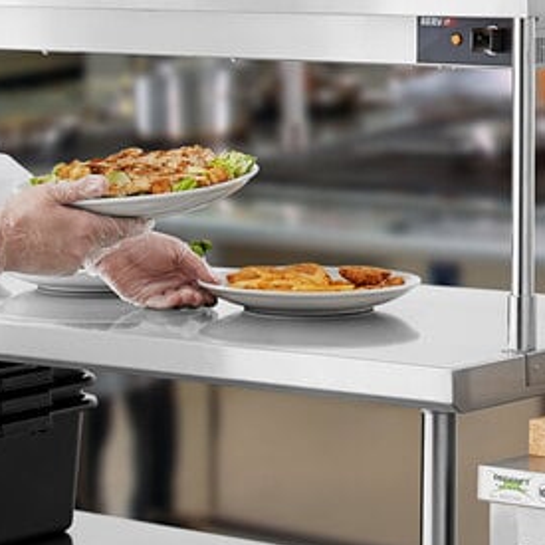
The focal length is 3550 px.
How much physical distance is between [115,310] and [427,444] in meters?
0.72

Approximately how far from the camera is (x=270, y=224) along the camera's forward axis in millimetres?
8996

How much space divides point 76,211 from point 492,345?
0.54m

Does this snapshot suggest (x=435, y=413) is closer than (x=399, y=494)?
Yes

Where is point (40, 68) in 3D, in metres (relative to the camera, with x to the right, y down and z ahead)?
(-0.63, -0.55, 9.56)

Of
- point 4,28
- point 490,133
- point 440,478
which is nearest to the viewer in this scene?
point 440,478

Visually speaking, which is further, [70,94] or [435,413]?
[70,94]

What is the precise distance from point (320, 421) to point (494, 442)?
522 millimetres

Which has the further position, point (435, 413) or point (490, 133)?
point (490, 133)

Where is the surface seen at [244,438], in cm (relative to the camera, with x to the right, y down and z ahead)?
(-7, 44, 934)

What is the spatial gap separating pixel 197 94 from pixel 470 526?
1.47 meters

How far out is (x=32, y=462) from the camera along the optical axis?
5.17 meters

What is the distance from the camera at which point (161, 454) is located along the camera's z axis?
9.49m

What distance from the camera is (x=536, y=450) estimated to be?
3.91 meters

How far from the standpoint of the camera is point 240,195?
30.0ft

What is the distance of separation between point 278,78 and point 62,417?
3.75 m

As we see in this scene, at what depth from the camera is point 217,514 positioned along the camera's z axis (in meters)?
9.22

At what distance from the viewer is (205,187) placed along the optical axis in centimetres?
413

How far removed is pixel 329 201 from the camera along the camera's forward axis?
897 centimetres

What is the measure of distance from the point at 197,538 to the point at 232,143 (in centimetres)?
387

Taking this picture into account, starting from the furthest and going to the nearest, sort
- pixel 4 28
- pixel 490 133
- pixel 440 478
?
pixel 490 133 → pixel 4 28 → pixel 440 478

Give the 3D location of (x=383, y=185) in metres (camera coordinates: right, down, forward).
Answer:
(0.28, -0.22, 8.86)

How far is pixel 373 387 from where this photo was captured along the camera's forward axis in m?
3.95
